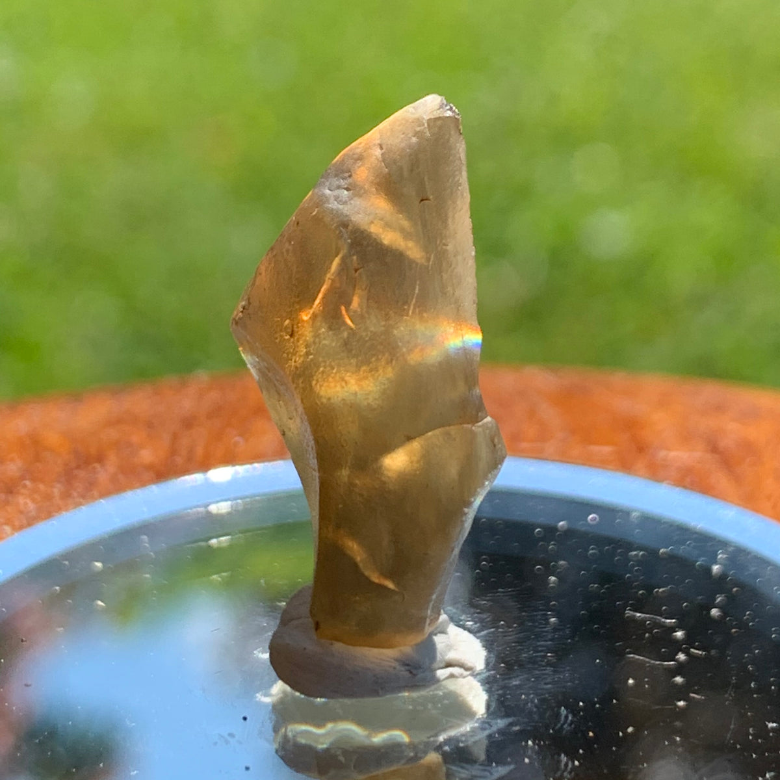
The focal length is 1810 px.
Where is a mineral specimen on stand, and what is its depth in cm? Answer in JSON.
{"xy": [379, 372], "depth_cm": 9.3}
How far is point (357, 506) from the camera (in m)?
0.095
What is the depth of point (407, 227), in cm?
9.3
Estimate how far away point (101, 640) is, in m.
0.103
